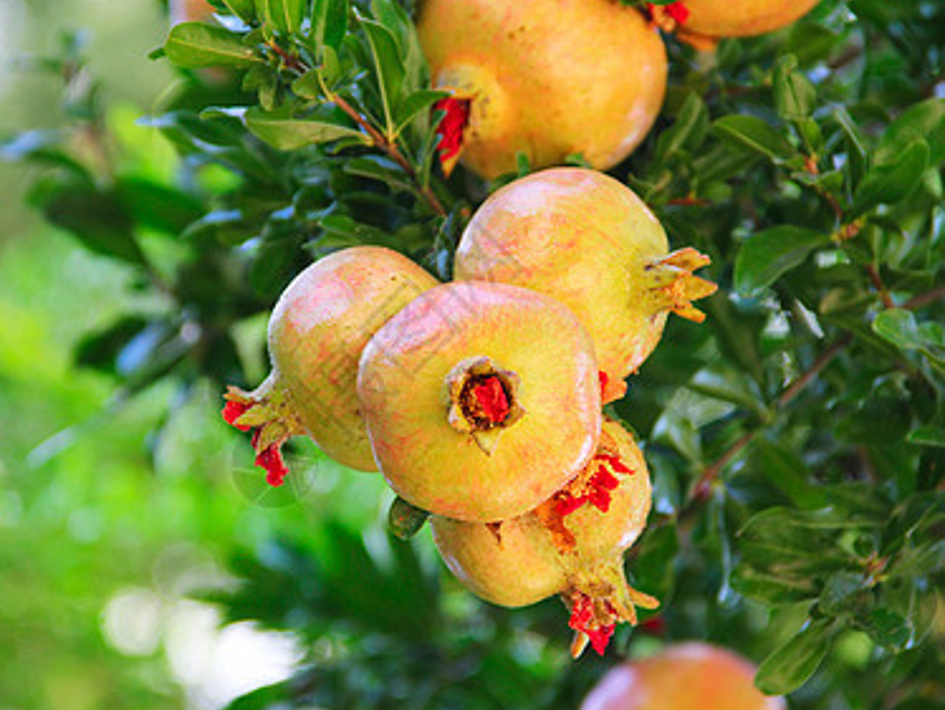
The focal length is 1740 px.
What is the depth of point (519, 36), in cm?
64.1
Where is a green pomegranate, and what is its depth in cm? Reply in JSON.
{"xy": [324, 355], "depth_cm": 55.5}
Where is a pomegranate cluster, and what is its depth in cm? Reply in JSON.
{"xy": [491, 387], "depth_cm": 51.7}
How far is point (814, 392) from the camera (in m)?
0.82
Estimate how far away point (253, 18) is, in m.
0.62
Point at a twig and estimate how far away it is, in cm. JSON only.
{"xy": [370, 132], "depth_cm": 64.1}
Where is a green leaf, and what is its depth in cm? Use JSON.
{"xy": [296, 130], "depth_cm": 62.5}
